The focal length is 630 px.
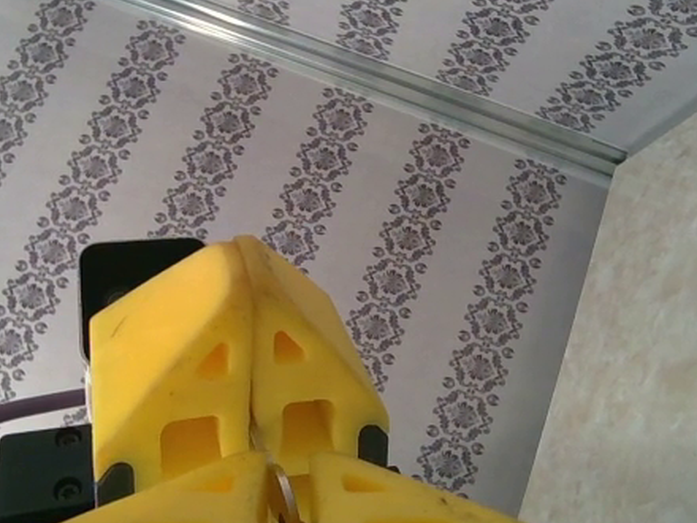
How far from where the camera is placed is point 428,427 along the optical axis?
750 millimetres

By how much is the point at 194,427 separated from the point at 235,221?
0.689 metres

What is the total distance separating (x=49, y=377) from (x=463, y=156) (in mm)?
585

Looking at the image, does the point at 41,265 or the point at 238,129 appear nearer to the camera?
the point at 41,265

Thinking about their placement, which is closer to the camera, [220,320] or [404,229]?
[220,320]

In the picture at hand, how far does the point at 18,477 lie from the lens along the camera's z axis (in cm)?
14.7

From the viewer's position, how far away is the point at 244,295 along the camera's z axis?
0.095 meters

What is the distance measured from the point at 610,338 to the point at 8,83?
2.557 ft

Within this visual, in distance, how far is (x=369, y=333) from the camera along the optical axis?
0.766 metres

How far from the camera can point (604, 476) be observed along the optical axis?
0.547m

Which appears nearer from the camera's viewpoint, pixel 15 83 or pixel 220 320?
pixel 220 320

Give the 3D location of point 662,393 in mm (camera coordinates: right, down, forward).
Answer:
(244, 103, 512)

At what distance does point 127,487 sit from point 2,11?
90.5 centimetres

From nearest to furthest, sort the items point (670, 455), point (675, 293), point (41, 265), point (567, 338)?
point (670, 455) < point (675, 293) < point (41, 265) < point (567, 338)

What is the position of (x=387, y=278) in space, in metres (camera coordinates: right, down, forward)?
(0.046, 0.020, 0.783)

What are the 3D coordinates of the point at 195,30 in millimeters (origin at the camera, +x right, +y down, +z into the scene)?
(-207, -312, 819)

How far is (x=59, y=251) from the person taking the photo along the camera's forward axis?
2.432ft

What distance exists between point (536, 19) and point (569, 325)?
1.186 feet

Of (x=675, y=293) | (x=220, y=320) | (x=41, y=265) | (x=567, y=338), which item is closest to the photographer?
(x=220, y=320)

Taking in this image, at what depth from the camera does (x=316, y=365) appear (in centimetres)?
10.3

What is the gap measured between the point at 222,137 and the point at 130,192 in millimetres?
138

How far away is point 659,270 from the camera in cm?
58.7

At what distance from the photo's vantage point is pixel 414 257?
31.18 inches
